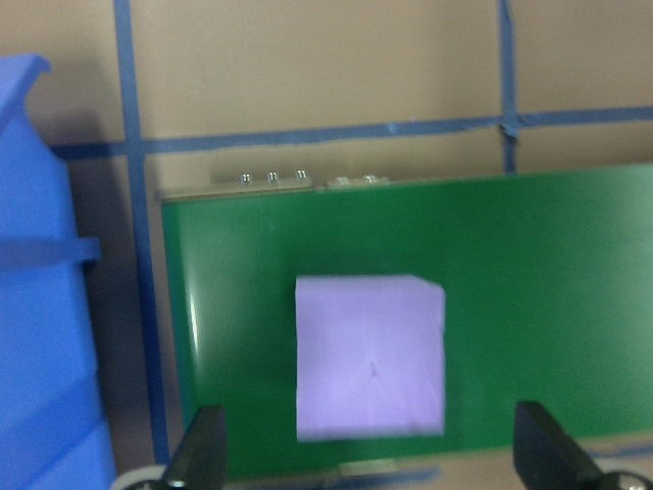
Seen from the camera, of the point at (264, 233) and the point at (431, 26) the further one is the point at (431, 26).
As the crow flies, the purple block at (369, 355) to the point at (264, 233) is 0.08 meters.
The range from the camera to the purple block at (369, 355) is 0.23 meters.
